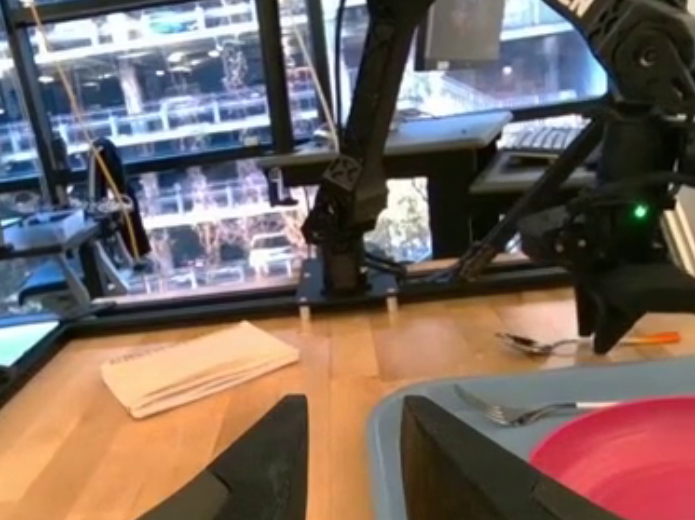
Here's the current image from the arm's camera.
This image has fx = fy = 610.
The side-to-side move that centers the gripper on the fork at (511, 418) is sixteen centimetres to the right.
Seen from the camera, the fork at (511, 418) lies at a depth of forty-eight centimetres.
